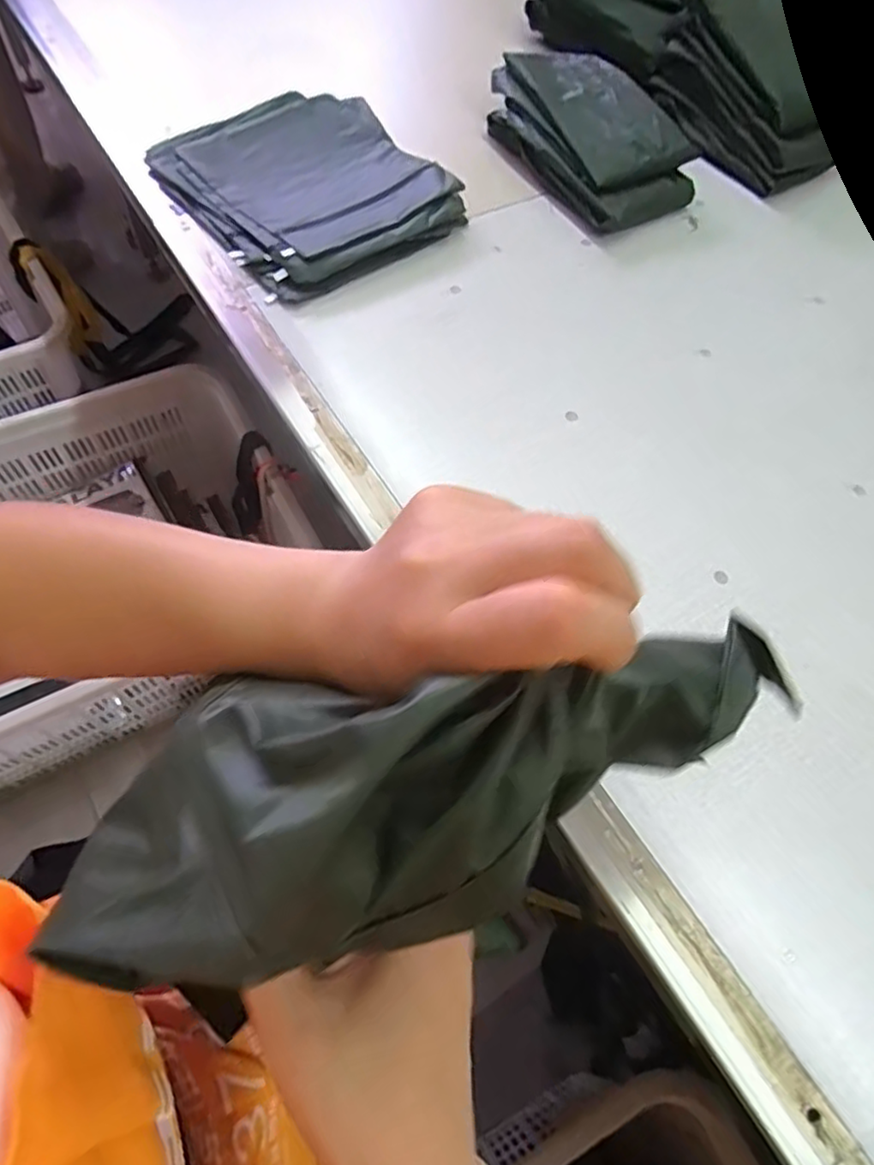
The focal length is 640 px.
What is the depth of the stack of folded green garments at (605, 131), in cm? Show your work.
Edges: (505, 53), (673, 213)
Actual size ≈ 34.4 cm
Size in pixels = √((673 − 505)² + (213 − 53)²) = 232 px
Distance = focal length × actual size / size in pixels = 640 × 34.4 / 232 = 94.9 cm
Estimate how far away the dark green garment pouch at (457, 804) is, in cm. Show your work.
Edges: (122, 794), (796, 710)
Actual size ≈ 18.8 cm
Size in pixels = √((796 − 122)² + (794 − 710)²) = 679 px
Distance = focal length × actual size / size in pixels = 640 × 18.8 / 679 = 17.7 cm
